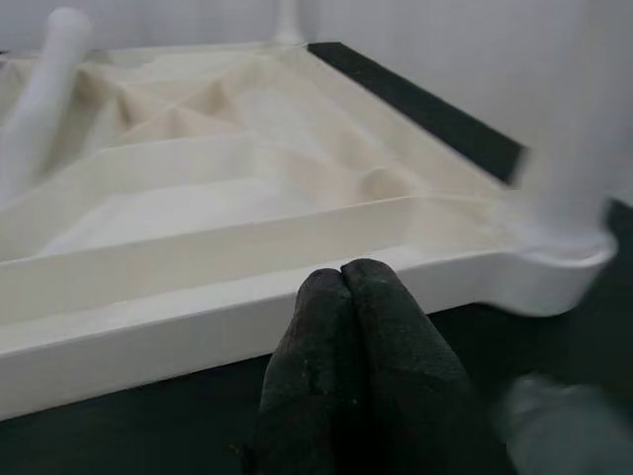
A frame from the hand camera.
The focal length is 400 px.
- depth reading for the surface at (104, 335): 14.2 centimeters
- camera depth of the surface at (510, 292): 19.3 centimeters
- further back: the surface at (465, 161) or the surface at (394, 373): the surface at (465, 161)
- range to the surface at (523, 264): 18.3 centimeters
- distance camera to the surface at (430, 181): 24.4 centimeters
- depth at the surface at (442, 187): 23.7 centimeters
- 3D dist the surface at (523, 264) to the surface at (430, 181): 8.1 centimeters
